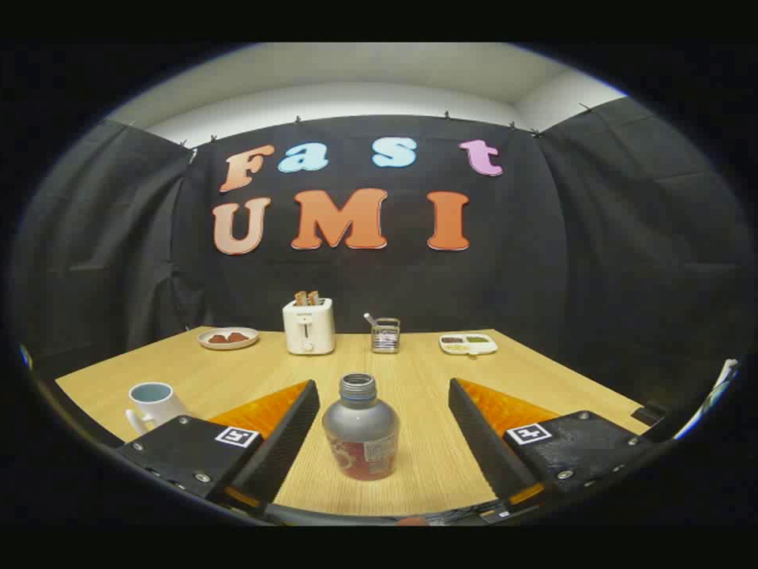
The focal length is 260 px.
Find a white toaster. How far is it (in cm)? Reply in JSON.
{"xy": [307, 318], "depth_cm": 71.3}
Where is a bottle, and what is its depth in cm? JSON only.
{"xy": [359, 417], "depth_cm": 20.6}
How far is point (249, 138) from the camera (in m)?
0.93
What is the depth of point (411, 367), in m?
0.66
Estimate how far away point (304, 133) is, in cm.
93.3
